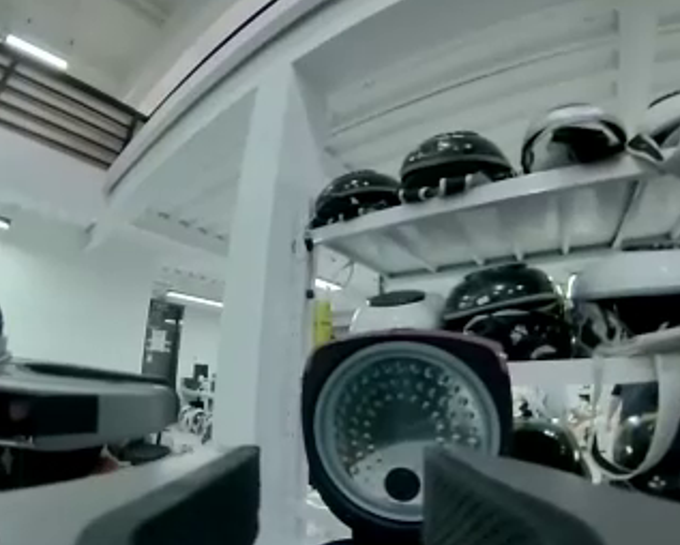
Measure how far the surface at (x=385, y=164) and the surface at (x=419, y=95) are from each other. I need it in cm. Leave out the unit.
66
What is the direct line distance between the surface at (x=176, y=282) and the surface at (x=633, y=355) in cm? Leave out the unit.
560
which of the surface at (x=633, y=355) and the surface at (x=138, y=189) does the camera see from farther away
surface at (x=138, y=189)
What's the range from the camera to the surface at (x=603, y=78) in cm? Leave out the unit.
132
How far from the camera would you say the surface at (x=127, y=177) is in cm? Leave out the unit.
237
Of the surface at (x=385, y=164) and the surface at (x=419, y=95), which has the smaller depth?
surface at (x=419, y=95)
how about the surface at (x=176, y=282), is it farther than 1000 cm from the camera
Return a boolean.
False
